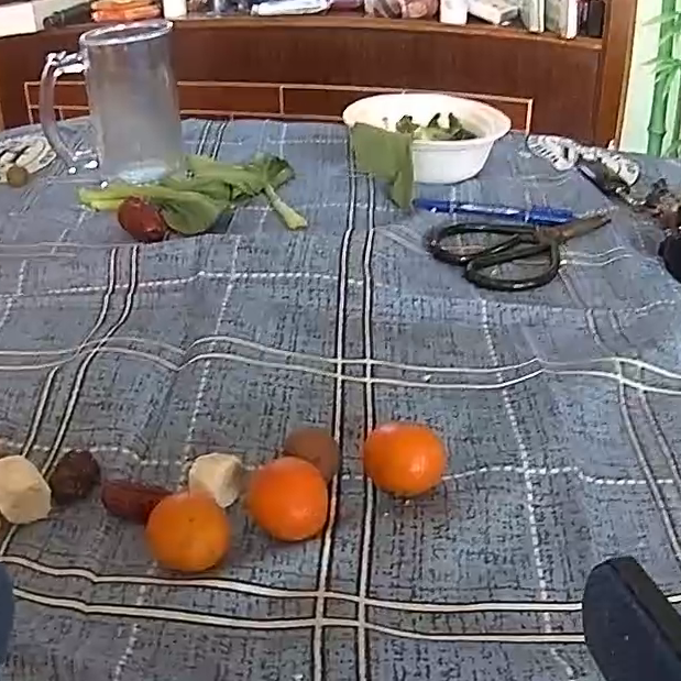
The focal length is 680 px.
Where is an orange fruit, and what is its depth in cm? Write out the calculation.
Location: (287, 494)
Edges: (269, 462), (307, 537)
Apparent size = √((307 - 269)² + (537 - 462)²) = 84 px
Actual size ≈ 3.3 cm
Depth = focal length · actual size / apparent size = 680 · 3.3 / 84 = 26.7 cm
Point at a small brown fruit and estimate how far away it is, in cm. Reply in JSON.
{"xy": [128, 500], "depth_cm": 27.6}
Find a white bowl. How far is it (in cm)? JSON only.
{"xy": [440, 162], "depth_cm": 54.5}
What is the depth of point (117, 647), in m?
0.230
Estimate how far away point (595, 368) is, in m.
0.348
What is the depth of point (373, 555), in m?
0.263
